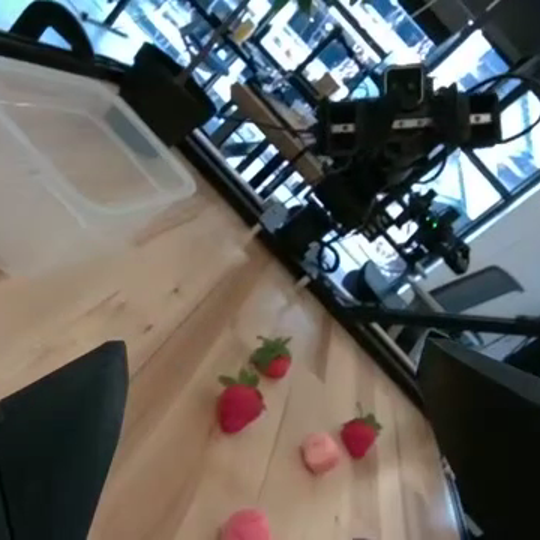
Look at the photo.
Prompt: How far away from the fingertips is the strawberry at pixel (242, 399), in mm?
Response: approximately 261 mm

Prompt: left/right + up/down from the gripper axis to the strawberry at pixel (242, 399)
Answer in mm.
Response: right 2 mm; down 154 mm

